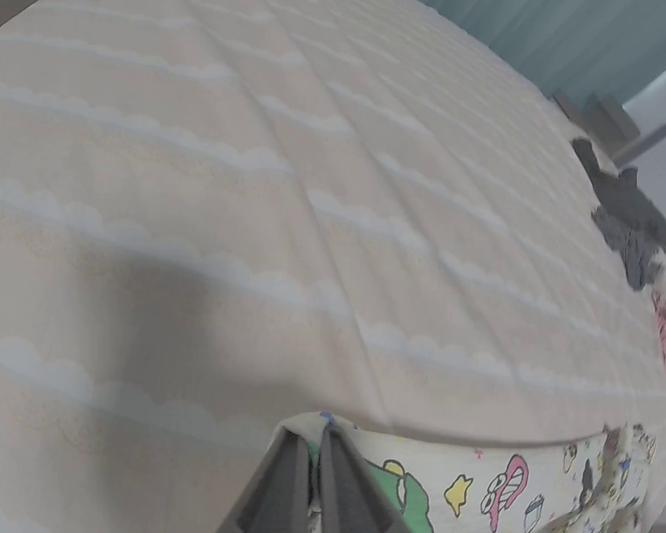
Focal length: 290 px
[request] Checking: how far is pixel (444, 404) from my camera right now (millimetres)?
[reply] 175
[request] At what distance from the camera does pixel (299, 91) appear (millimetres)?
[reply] 235
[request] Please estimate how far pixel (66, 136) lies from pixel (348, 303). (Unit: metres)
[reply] 0.211
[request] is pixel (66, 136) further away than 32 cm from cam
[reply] Nope.
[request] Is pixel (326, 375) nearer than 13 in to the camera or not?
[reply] Yep.
